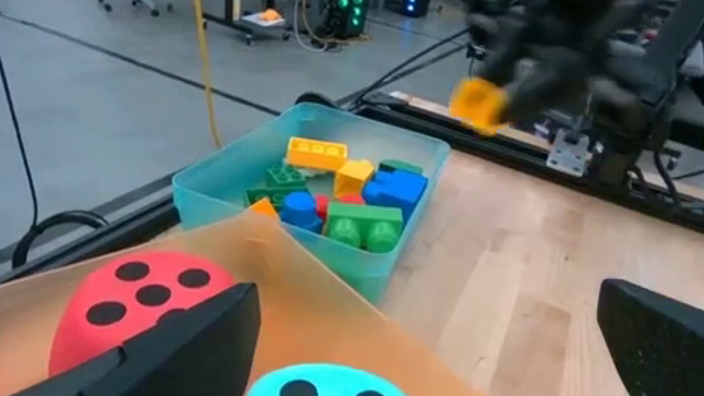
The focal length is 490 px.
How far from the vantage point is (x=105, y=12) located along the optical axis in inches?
168.95

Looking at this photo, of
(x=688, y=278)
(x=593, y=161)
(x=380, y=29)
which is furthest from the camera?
(x=380, y=29)

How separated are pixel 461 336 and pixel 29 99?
287.9 cm

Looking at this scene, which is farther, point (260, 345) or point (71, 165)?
point (71, 165)

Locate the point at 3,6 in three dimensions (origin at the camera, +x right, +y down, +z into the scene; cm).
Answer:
(-270.0, -148.5, 395.9)

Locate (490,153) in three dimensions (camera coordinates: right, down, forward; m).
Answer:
(0.199, -0.063, 0.691)

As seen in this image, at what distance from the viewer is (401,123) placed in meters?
0.737

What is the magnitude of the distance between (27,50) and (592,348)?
3743 mm

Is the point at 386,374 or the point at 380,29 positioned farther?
the point at 380,29

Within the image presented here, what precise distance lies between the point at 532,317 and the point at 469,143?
0.348 m

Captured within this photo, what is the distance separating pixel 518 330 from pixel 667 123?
390 mm

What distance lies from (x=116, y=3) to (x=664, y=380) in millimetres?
5325

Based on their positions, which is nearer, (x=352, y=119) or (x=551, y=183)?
(x=352, y=119)

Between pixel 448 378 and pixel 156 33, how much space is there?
4247 mm

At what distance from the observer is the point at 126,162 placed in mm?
2174

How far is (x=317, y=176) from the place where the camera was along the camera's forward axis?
1.793ft

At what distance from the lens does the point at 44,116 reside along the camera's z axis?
8.031 ft

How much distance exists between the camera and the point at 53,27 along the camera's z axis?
367.5cm

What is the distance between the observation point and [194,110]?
2783mm

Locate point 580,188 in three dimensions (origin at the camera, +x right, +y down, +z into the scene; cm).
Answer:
(31.3, -1.3, 64.8)

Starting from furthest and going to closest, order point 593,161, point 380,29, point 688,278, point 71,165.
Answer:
1. point 380,29
2. point 71,165
3. point 593,161
4. point 688,278

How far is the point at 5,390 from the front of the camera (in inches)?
10.23

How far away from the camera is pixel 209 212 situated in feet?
1.229
